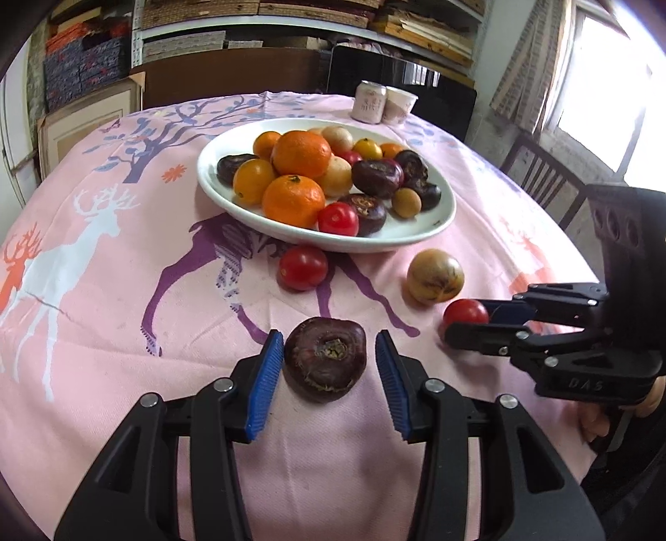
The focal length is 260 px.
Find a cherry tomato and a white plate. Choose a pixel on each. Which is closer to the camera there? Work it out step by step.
Cherry tomato: at (304, 265), depth ~ 15.3 cm
White plate: at (244, 140), depth ~ 25.6 cm
Depths: 15.3 < 25.6
Answer: cherry tomato
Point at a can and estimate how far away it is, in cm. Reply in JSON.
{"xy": [371, 94], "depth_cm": 41.7}
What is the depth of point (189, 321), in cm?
13.6
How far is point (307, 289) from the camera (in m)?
0.159
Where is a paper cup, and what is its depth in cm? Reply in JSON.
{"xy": [398, 106], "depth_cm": 44.2}
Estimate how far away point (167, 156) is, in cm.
25.9
